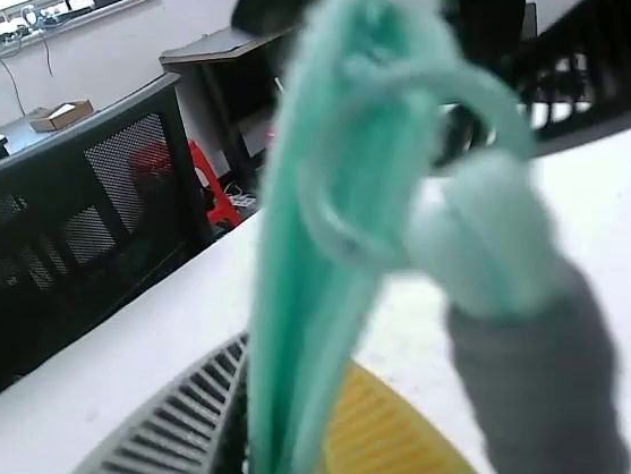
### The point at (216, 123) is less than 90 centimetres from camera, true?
No.

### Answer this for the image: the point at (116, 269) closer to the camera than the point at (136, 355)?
No.

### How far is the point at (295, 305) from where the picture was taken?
Roughly 7.7 centimetres.

